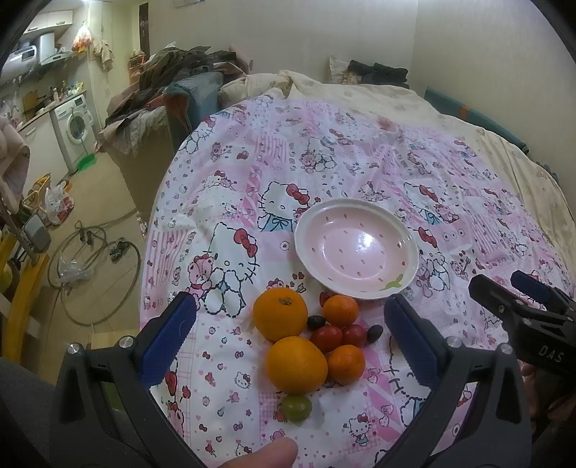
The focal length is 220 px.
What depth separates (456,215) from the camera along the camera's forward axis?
38.7 cm

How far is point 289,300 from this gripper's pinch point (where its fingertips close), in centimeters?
10.2

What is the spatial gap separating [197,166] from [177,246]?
0.190 meters

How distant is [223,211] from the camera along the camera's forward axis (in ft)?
1.098

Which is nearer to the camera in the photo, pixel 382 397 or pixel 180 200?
pixel 382 397

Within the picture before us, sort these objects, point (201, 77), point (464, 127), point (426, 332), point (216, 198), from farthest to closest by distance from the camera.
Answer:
point (464, 127), point (201, 77), point (216, 198), point (426, 332)

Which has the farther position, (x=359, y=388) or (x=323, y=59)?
(x=323, y=59)

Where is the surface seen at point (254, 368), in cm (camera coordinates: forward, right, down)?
(19.9, -3.6, 14.5)

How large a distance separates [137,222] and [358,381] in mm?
1223

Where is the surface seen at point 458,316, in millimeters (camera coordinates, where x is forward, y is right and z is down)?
(237, 246, 124)

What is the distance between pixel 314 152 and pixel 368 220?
234mm

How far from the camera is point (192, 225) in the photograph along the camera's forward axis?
13.51 inches

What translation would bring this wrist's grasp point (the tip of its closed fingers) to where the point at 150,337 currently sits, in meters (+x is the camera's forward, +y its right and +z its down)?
(-0.065, -0.053, 0.006)

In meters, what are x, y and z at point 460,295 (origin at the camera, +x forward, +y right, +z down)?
(0.271, 0.278, 0.104)

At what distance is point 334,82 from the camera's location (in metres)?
1.338

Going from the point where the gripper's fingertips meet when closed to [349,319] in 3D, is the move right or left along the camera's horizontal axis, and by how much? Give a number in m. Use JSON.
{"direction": "right", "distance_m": 0.070}

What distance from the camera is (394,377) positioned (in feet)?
0.617

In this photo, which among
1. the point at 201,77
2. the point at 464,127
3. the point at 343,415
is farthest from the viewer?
the point at 464,127

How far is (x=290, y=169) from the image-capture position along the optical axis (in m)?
0.480

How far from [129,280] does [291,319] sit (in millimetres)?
905

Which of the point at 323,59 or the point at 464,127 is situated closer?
the point at 464,127

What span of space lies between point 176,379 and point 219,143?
464 millimetres

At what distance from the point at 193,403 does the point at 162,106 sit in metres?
0.796

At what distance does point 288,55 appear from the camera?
3.931ft

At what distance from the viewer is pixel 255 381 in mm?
188

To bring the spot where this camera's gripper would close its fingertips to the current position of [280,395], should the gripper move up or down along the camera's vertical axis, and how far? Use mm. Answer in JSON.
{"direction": "down", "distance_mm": 134}

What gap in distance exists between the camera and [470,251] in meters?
0.326
